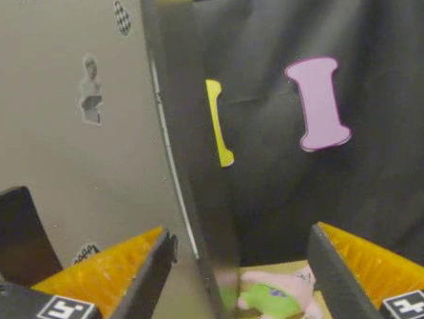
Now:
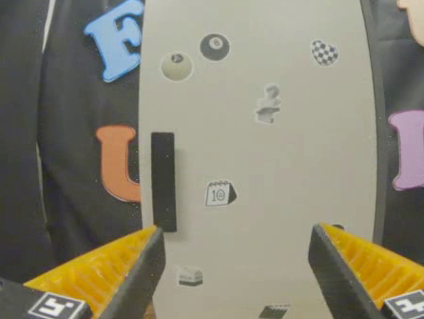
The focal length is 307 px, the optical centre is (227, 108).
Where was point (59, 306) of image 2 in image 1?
on the gripper
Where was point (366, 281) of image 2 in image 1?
on the gripper
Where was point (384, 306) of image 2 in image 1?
on the gripper
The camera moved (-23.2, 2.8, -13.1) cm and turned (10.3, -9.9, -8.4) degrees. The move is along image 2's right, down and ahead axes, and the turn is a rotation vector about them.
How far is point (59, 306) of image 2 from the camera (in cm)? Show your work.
In image 1: it moves with the camera, so can't triangulate
Estimated depth ~ 6.1 cm
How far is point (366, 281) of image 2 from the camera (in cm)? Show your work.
In image 1: it moves with the camera, so can't triangulate
Estimated depth ~ 8.9 cm
